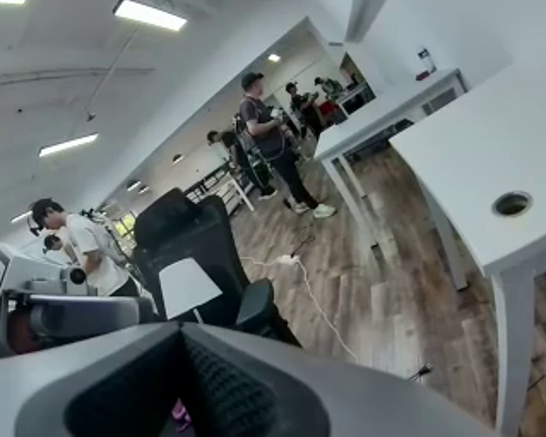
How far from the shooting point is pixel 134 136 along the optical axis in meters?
4.34

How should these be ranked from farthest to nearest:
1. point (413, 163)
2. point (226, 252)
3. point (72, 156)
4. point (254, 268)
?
point (72, 156) → point (254, 268) → point (226, 252) → point (413, 163)

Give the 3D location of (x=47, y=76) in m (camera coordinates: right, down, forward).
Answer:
(-2.697, -1.813, 2.092)

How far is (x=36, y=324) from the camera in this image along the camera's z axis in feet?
0.48

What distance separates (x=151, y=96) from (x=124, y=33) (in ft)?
5.02

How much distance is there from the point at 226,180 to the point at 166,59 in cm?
246.1

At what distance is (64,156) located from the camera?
396.8 centimetres

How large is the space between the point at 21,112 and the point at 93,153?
1865mm

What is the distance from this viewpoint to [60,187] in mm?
4138

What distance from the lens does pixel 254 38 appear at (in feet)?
11.54

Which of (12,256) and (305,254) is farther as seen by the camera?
(305,254)

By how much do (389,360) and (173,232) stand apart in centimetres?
106.8

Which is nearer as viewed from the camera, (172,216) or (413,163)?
(413,163)

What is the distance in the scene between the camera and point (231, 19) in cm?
339.4

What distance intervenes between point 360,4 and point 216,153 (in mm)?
3450

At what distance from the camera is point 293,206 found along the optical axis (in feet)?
11.21

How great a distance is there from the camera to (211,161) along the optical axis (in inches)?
184.40

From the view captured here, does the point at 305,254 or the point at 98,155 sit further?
the point at 98,155

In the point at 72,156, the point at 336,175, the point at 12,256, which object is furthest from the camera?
the point at 72,156

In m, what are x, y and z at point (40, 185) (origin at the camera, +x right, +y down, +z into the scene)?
(-4.806, -0.627, 3.917)

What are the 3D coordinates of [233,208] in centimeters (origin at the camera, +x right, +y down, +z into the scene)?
(-71.6, -18.8, 478.9)

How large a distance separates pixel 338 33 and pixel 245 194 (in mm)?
2959

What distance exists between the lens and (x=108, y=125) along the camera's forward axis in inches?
163.77
